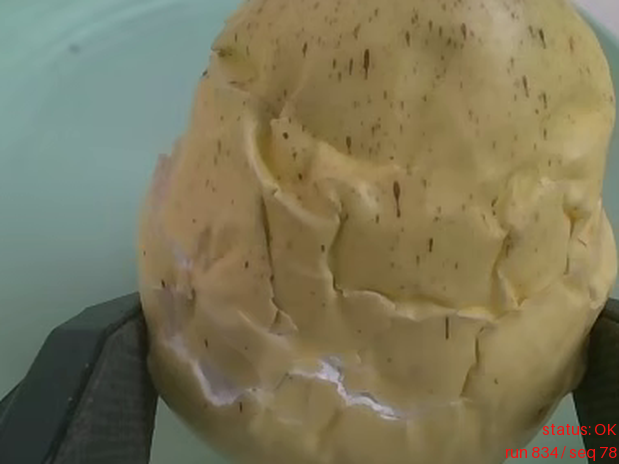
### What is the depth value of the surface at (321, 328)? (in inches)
2.9

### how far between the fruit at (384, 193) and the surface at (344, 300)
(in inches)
0.5

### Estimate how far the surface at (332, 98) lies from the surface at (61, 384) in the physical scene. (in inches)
1.7

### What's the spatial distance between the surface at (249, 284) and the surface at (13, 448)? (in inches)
1.2

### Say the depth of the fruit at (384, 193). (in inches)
2.7

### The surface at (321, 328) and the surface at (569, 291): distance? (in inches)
1.3

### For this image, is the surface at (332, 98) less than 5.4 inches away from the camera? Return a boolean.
True

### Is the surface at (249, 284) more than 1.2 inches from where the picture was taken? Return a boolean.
True

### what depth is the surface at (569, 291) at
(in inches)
3.2

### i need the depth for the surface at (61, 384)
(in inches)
2.7

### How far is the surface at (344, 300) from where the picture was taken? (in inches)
2.8

